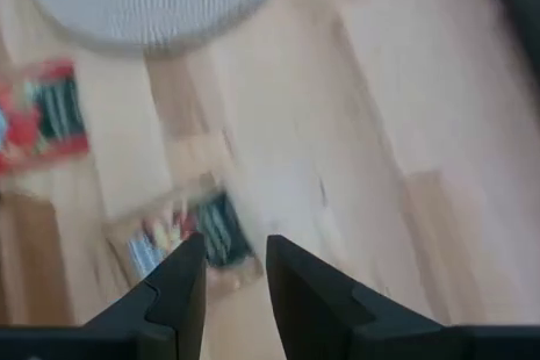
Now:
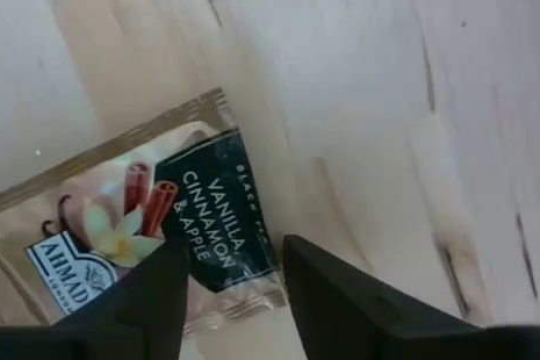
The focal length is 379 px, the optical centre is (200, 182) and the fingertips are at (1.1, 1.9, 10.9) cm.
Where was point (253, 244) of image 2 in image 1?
[235, 248]
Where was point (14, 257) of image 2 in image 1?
[121, 245]
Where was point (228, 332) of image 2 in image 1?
[223, 308]
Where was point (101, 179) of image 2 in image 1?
[162, 209]
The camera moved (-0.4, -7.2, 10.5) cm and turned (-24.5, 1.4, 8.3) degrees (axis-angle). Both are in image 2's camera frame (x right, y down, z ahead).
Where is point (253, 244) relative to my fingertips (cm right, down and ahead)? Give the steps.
Match in image 1: (235, 248)
Lens distortion: small
Without the rotation = (235, 248) rotated by (24.5, -1.4, -8.3) degrees = (223, 78)
Parallax in y = 78 - 244 = -166 px
Pixels from centre = 78 - 182 = -104 px
Depth = (focal length * move down - pixels from centre * move ahead) / parallax = (379 * (-7.2) - (-104) * 10.5) / (-166) = (-2728.8 - (-1092)) / (-166) = -1636.8 / (-166) = 9.9 cm
Right of the camera = (x - centre x) * depth / focal length = (253 - 200) * 9.9 / 379 = 1.4 cm
Down from the camera = (y - centre y) * depth / focal length = (244 - 182) * 9.9 / 379 = 1.6 cm
Offset = (right, down, depth) - fingertips = (1.4, 1.6, 9.9) - (1.1, 1.9, 10.9) = (0.3, -0.3, -1.0) cm
Would closing now pinch that exact spot? yes
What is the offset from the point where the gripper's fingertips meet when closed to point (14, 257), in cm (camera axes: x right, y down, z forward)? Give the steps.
Match in image 1: (121, 245)
Lens distortion: small
Without the rotation = (121, 245) rotated by (24.5, -1.4, -8.3) degrees = (108, 92)
Parallax in y = 92 - 257 = -165 px
Pixels from centre = 92 - 182 = -90 px
Depth = (focal length * move down - pixels from centre * move ahead) / parallax = (379 * (-7.2) - (-90) * 10.5) / (-165) = (-2728.8 - (-945)) / (-165) = -1783.8 / (-165) = 10.8 cm
Right of the camera = (x - centre x) * depth / focal length = (14 - 200) * 10.8 / 379 = -5.3 cm
Down from the camera = (y - centre y) * depth / focal length = (257 - 182) * 10.8 / 379 = 2.1 cm
Offset = (right, down, depth) - fingertips = (-5.3, 2.1, 10.8) - (1.1, 1.9, 10.9) = (-6.4, 0.2, -0.1) cm
Would closing now pinch that exact spot? no
